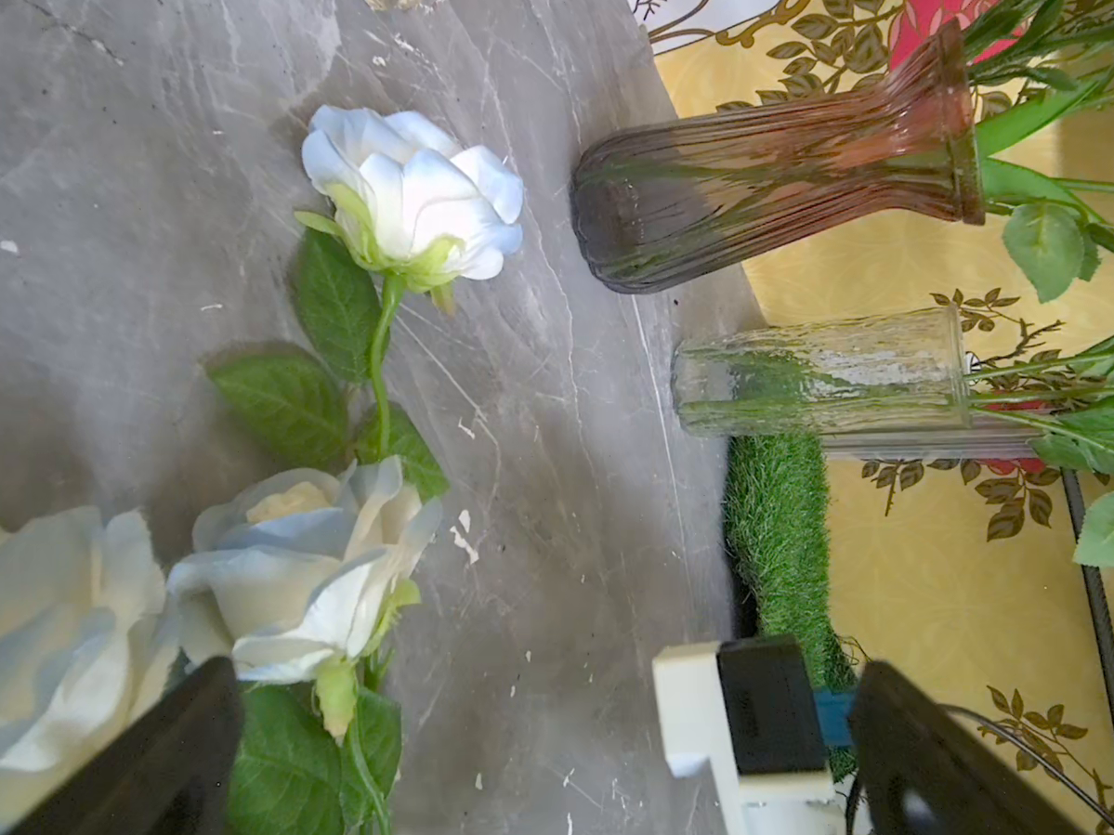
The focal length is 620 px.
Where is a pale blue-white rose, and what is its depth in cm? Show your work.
Location: (429, 202)
Edges: (301, 152), (519, 246)
Size in pixels = sqrt((519 - 301)^2 + (246 - 152)^2) = 237 px
Physical size: about 8.8 cm
Distance = focal length * physical size / size in pixels = 620 * 8.8 / 237 = 23.0 cm
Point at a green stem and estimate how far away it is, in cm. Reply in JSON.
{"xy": [392, 279], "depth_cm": 24.2}
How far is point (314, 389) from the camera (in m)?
0.229
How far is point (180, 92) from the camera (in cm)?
20.8
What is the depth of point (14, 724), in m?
0.109
